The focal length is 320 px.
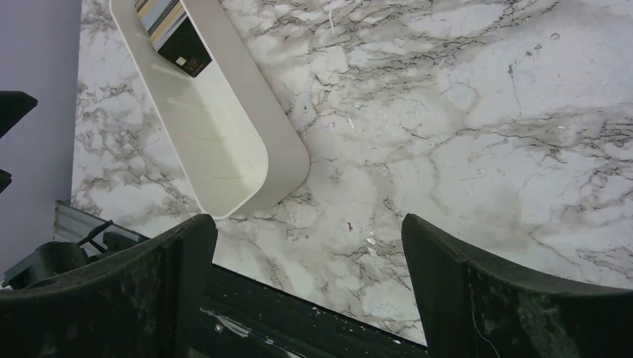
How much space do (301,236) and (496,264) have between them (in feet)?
0.925

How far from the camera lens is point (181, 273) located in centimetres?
11.3

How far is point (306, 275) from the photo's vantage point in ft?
1.169

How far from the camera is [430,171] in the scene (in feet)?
0.948

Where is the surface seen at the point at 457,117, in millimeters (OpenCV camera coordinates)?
(119, -54, 277)

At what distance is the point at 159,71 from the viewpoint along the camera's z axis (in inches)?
15.53

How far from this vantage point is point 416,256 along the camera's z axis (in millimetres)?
129

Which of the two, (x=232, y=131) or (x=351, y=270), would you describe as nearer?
(x=351, y=270)

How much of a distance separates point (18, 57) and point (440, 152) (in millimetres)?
714

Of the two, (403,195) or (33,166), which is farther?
(33,166)

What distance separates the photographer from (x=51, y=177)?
2.060 feet

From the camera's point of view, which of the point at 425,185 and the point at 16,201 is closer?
the point at 425,185

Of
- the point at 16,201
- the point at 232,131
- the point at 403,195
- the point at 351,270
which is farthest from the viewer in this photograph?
the point at 16,201

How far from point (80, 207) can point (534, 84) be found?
28.46 inches

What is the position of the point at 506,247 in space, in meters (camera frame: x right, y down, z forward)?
(0.153, 0.054, 0.261)

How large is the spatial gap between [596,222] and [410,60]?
19.4cm

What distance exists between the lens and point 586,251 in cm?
23.5

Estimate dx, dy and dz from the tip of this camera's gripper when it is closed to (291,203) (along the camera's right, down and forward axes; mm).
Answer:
(-25, 6, 215)

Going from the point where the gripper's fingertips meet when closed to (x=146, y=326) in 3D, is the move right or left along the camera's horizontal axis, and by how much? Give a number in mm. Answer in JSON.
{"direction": "left", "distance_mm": 44}

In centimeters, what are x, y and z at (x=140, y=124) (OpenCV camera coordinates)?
(-27.8, -8.9, 50.3)

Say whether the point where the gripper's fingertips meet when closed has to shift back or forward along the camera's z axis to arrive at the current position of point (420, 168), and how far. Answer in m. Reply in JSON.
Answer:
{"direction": "forward", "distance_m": 0.144}

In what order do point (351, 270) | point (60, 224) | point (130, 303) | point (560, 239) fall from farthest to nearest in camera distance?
point (60, 224), point (351, 270), point (560, 239), point (130, 303)

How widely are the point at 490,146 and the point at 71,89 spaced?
740 millimetres

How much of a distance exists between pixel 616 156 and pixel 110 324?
0.997 feet

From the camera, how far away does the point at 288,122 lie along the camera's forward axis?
0.354m

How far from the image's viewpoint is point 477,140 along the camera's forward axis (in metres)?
0.270

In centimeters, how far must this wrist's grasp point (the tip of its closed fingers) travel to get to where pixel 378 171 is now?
17.8
